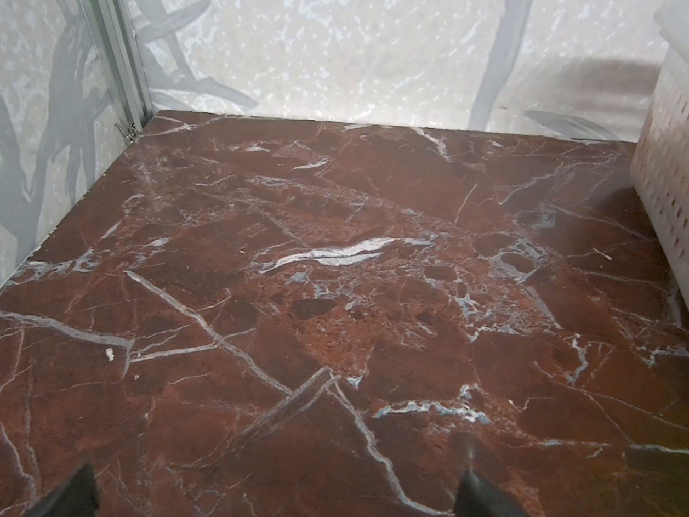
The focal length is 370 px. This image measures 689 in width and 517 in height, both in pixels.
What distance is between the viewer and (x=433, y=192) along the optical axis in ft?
1.066

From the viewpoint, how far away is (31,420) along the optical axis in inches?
6.23

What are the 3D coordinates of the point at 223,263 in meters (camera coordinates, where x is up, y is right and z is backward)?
(-0.004, -0.084, -0.244)

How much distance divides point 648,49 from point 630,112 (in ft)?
0.176

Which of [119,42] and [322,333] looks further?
[119,42]

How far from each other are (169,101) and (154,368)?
0.354m

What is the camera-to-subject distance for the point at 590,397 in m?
0.211

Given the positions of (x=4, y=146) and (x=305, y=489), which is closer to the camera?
(x=305, y=489)

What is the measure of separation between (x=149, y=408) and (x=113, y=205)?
0.575ft

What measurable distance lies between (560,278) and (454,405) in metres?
0.124

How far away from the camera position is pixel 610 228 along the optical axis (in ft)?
1.025

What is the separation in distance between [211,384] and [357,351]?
8.3 centimetres

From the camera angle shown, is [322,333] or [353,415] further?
[322,333]

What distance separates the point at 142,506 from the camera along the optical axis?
14.2cm

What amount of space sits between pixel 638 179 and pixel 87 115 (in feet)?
1.632

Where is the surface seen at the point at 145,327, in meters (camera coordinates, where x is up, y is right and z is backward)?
(-0.039, -0.120, -0.203)

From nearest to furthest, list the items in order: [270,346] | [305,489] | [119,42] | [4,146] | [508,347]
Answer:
1. [305,489]
2. [270,346]
3. [508,347]
4. [4,146]
5. [119,42]

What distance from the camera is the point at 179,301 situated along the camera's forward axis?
0.218 metres

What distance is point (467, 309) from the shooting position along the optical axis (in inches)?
9.50

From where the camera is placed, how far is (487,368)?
21.5 cm

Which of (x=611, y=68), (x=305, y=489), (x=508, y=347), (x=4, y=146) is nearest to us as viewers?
(x=305, y=489)

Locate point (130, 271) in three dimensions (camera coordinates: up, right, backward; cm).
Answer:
(-0.8, -14.6, -23.0)

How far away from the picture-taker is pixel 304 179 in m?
0.321
